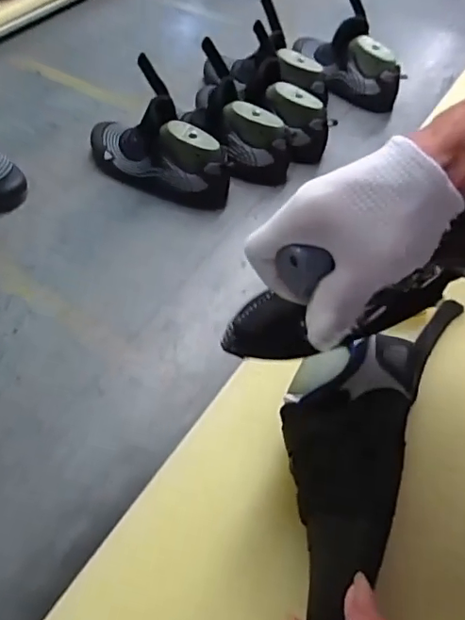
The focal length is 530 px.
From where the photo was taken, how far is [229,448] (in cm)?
44.5

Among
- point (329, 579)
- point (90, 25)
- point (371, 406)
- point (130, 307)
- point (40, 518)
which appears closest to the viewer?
point (329, 579)

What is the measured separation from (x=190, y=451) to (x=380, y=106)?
0.670 meters

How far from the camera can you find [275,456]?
1.462 ft

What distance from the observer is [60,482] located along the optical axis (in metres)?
0.491

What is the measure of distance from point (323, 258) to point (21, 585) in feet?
1.166

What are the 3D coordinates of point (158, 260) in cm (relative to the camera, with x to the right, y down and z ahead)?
(-9.3, -6.3, 66.0)

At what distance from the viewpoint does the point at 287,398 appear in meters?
0.446

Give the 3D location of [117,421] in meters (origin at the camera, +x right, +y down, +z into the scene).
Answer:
(-0.112, 0.107, 0.527)

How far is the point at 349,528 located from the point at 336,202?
0.220m

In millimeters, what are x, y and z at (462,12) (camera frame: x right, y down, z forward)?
(540, -700, 1217)

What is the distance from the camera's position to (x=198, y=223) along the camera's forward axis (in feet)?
2.293

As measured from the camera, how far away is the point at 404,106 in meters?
0.864

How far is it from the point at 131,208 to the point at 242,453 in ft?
1.291

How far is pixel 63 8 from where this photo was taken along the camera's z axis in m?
1.057

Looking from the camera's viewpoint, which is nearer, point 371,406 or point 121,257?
point 371,406

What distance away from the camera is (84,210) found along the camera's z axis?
0.704m

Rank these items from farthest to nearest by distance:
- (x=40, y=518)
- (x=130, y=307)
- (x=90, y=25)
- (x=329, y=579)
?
(x=90, y=25) → (x=130, y=307) → (x=40, y=518) → (x=329, y=579)

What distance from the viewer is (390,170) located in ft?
0.922

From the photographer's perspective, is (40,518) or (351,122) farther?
(351,122)

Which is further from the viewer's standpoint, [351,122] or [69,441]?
[351,122]

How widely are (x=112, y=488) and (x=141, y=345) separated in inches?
5.96

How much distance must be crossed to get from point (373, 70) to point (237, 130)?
0.934 feet
